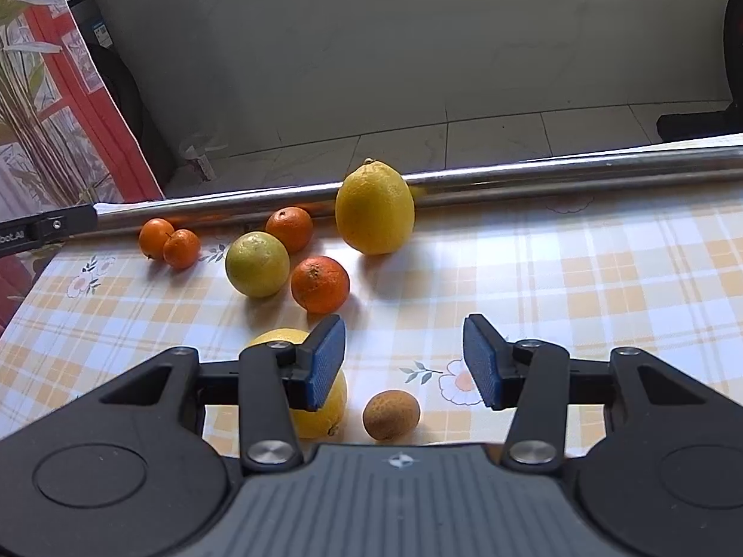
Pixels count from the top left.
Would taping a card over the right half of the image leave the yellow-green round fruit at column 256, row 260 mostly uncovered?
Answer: Yes
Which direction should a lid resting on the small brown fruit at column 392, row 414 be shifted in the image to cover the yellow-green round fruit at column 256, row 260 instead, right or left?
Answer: Left
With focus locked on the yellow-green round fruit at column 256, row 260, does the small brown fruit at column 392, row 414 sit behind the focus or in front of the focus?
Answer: In front of the focus
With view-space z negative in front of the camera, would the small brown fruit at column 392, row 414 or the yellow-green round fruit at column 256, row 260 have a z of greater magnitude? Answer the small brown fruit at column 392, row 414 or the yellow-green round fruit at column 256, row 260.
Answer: The yellow-green round fruit
